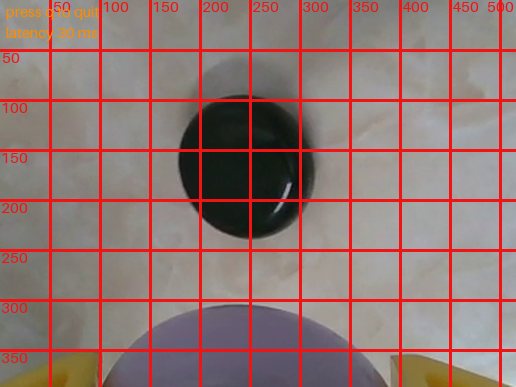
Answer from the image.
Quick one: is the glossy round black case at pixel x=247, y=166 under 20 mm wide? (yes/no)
no
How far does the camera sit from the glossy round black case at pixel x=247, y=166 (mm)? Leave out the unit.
184
